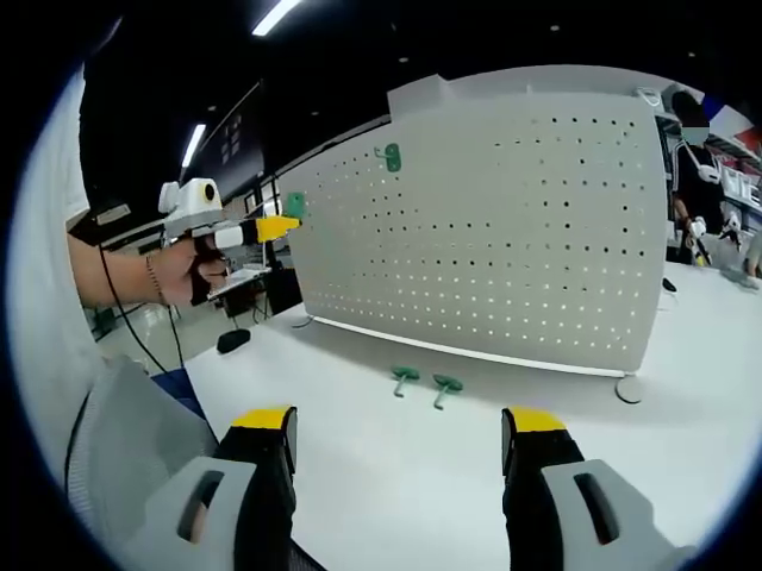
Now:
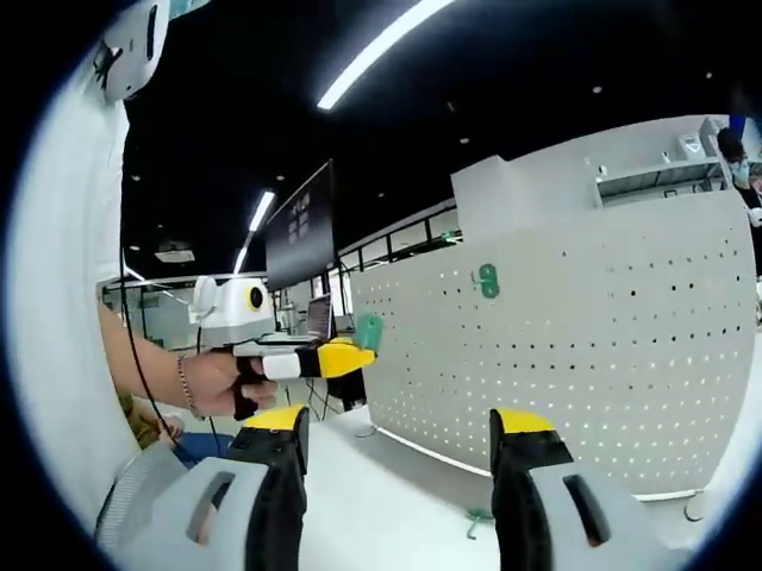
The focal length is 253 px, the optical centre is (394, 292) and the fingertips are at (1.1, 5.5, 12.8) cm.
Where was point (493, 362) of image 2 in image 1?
[401, 229]
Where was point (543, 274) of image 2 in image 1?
[439, 149]
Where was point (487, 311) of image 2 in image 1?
[392, 183]
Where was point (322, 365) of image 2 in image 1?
[259, 232]
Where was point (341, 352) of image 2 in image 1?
[273, 221]
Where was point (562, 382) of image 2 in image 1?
[469, 244]
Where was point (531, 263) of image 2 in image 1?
[429, 141]
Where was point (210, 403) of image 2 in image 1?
[173, 288]
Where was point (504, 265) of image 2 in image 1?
[405, 144]
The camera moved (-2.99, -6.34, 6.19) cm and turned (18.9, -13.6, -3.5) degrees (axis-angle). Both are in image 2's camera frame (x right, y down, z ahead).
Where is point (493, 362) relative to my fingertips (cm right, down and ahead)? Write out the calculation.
Match in image 1: (401, 229)
Lens distortion: too large to triangulate
Depth ≈ 31.1 cm
Right of the camera ≈ 13.2 cm
Down from the camera ≈ 9.3 cm
Offset = (right, down, depth) - fingertips = (13.2, 9.3, 31.1) - (1.1, 5.5, 12.8) = (12.1, 3.8, 18.3) cm
If I closed now, would that point be between the fingertips? no
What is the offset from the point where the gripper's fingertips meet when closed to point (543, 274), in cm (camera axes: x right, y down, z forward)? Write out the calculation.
Match in image 1: (439, 149)
Lens distortion: too large to triangulate
Depth ≈ 25.3 cm
Right of the camera ≈ 17.0 cm
Down from the camera ≈ -2.1 cm
Offset = (right, down, depth) - fingertips = (17.0, -2.1, 25.3) - (1.1, 5.5, 12.8) = (15.9, -7.6, 12.5) cm
If I closed now, would that point be between the fingertips? no
